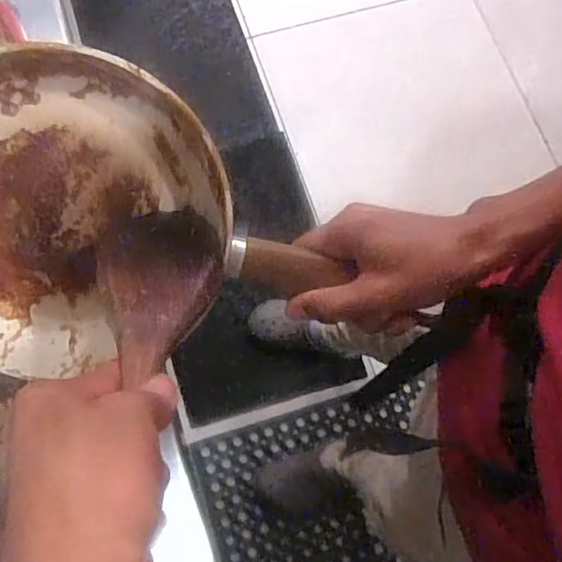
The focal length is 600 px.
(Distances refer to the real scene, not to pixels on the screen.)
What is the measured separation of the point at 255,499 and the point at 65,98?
1.003m

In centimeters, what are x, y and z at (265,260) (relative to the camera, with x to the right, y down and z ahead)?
(-1.1, -1.3, 38.1)

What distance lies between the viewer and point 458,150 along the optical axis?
1.468 metres

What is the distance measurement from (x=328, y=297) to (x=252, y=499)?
0.923 metres

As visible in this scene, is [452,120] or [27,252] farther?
[452,120]

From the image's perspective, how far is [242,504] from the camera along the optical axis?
3.908 feet

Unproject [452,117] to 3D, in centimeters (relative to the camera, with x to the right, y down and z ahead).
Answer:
(40.1, -38.9, 147.1)

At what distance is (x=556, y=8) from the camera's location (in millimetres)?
1530

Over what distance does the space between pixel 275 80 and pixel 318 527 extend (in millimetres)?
994

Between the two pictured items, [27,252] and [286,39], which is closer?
[27,252]

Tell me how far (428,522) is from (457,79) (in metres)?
0.995

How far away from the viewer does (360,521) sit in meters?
1.208

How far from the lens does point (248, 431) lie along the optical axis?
121.2 centimetres

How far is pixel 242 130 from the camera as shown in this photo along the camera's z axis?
137.4 cm

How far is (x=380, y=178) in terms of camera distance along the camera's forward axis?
145.0 centimetres

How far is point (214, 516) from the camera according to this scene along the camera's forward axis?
3.866 ft

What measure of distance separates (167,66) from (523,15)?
876 mm

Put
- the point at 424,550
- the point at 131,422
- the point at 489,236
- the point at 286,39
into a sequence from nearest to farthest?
the point at 131,422
the point at 489,236
the point at 424,550
the point at 286,39

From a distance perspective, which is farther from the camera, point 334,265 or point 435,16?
point 435,16

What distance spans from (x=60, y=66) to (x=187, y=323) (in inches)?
6.49

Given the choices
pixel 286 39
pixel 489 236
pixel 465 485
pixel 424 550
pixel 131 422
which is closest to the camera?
pixel 131 422

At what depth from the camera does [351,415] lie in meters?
1.226

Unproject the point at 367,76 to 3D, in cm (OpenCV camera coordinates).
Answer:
(20.2, -49.3, 146.9)
